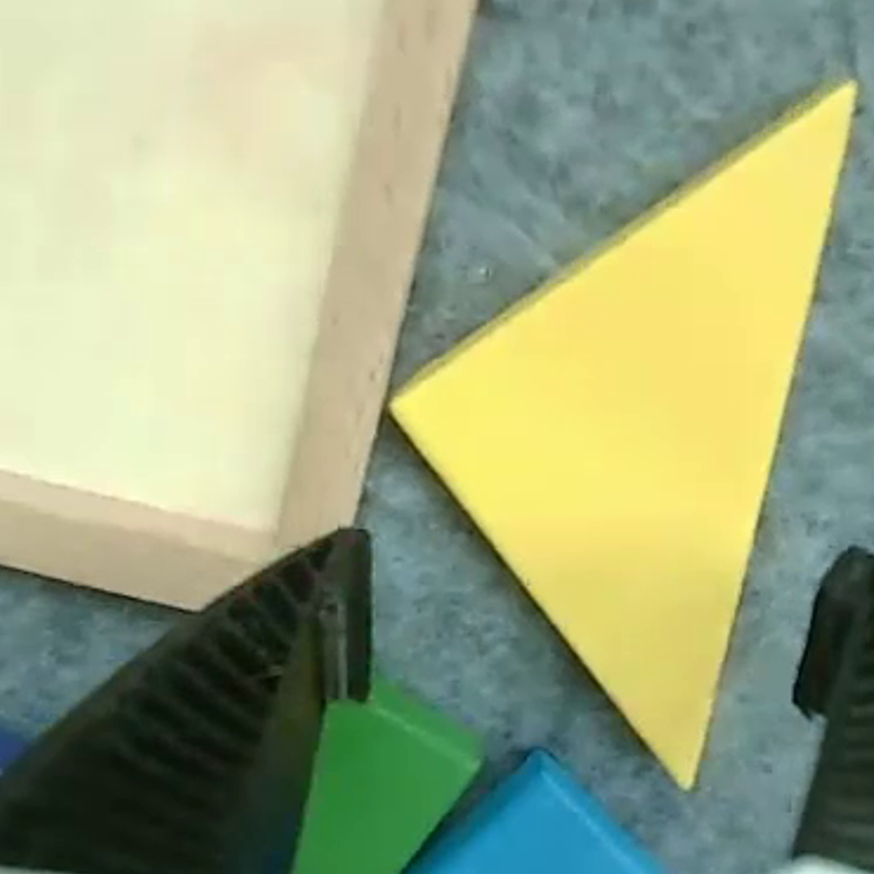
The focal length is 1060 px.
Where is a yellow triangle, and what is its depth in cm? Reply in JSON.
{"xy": [650, 407], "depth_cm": 13.3}
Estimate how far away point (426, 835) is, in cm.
14.8
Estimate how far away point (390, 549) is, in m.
0.148
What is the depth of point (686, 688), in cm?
14.1
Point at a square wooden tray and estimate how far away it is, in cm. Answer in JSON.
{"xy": [388, 244], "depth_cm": 12.8}
